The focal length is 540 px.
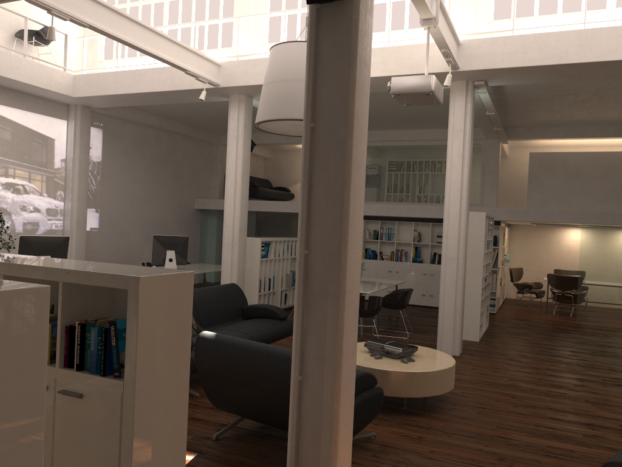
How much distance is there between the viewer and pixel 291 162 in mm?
22585

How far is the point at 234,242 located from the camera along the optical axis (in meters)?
11.7

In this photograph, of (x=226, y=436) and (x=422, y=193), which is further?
(x=422, y=193)

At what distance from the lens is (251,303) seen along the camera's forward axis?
41.0 feet

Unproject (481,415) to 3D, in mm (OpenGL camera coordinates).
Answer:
(2128, -2264, -6727)

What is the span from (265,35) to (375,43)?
3.16 metres

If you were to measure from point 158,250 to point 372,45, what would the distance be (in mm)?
7300

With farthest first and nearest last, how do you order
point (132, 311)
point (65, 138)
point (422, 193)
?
point (422, 193) > point (65, 138) > point (132, 311)

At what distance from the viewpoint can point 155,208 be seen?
16840 mm

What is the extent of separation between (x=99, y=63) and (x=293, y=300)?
7.88 m

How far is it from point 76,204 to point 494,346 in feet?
34.3

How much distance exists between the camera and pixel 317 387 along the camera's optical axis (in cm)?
402

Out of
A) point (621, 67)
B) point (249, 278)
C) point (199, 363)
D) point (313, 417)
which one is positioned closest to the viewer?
point (313, 417)

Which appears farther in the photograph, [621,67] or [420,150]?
[420,150]

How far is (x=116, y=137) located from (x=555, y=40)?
37.7 feet

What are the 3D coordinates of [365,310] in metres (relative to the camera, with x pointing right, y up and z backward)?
(1.02, -1.44, -10.09)

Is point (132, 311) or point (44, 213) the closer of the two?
point (132, 311)

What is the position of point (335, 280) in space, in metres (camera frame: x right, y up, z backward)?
(0.18, -0.35, -3.97)

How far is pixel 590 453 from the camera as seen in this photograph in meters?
5.69

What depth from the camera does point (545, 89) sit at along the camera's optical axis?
11.3 metres

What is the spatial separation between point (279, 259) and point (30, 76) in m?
6.87

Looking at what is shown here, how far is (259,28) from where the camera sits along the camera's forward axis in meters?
11.9

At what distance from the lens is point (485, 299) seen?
12.5m
